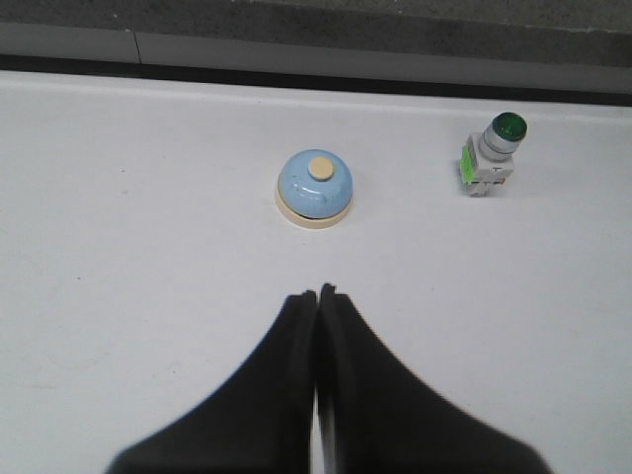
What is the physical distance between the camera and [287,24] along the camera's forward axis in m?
0.377

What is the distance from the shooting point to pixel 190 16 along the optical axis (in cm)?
36.6

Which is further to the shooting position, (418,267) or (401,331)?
(418,267)

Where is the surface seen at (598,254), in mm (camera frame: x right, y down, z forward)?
(237, 33, 411)

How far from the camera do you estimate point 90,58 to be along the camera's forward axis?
420 millimetres

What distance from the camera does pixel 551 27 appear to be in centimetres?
39.4

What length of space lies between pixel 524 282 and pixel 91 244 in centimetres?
33.2

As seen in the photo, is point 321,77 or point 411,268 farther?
point 321,77

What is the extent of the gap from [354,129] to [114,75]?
21.6 cm

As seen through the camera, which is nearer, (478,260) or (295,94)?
(478,260)

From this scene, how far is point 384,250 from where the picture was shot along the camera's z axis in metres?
0.385

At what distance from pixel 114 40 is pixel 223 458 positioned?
16.20 inches

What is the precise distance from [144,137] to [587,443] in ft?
1.312

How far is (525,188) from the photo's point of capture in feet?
1.424

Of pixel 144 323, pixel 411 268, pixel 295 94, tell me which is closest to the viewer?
pixel 144 323

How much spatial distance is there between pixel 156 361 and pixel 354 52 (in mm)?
289

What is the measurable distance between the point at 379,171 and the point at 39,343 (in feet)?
0.930

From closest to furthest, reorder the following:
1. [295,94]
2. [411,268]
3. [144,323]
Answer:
[144,323]
[411,268]
[295,94]

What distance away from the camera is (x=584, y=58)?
42.5 centimetres

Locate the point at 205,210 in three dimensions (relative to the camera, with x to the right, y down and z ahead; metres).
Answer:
(-0.087, -0.003, 0.378)

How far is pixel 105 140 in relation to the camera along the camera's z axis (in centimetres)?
39.4

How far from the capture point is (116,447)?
294 mm

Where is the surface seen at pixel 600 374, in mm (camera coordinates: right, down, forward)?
(209, 117, 359)
